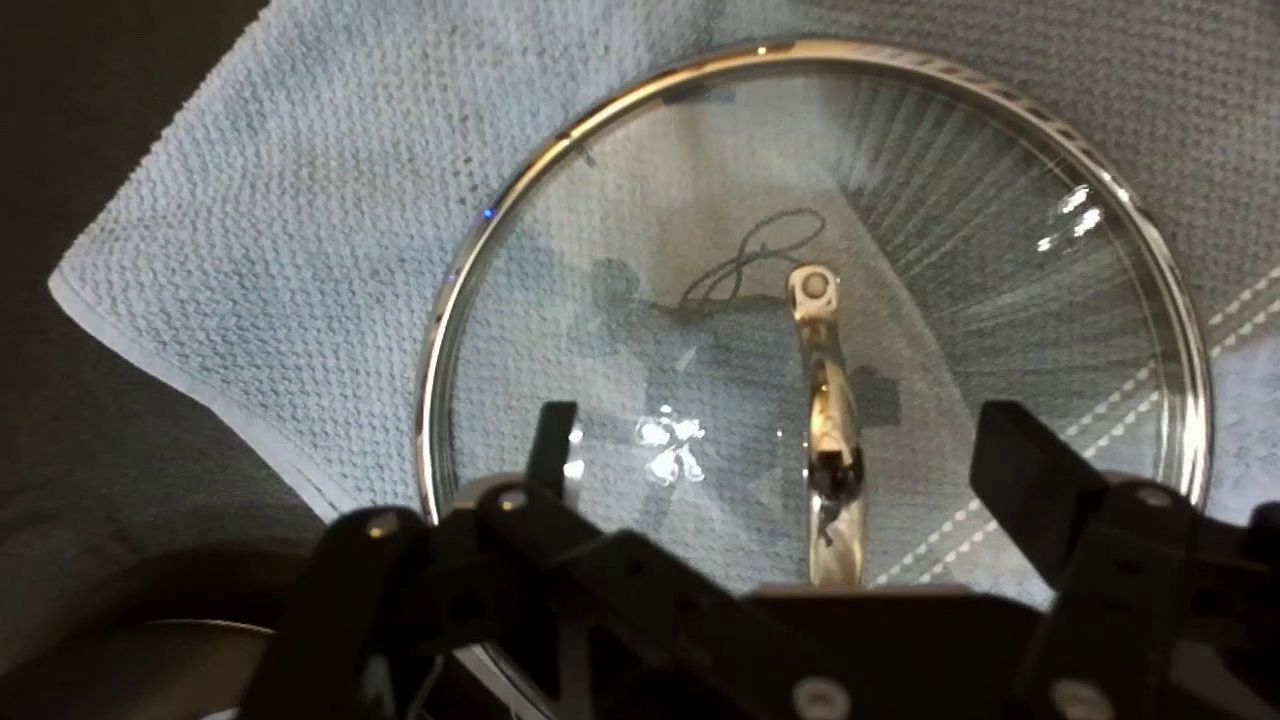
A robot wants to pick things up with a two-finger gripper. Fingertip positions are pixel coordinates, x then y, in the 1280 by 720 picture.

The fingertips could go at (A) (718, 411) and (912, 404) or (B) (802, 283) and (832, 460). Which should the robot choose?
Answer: A

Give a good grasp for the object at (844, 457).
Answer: [[752, 404], [877, 399]]

